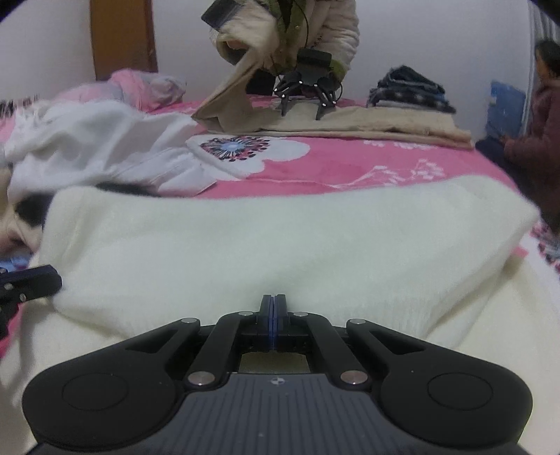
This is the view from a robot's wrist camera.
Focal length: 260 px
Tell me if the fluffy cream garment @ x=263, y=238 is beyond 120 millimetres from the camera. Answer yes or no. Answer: yes
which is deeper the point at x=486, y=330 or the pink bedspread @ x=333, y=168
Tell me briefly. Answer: The pink bedspread @ x=333, y=168, it's more distant.
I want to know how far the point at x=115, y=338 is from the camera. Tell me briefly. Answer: The point at x=115, y=338 sits about 131 millimetres away.
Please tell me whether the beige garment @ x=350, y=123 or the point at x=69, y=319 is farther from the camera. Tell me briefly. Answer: That's the beige garment @ x=350, y=123.
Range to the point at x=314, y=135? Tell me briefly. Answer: Estimated at 435 millimetres.
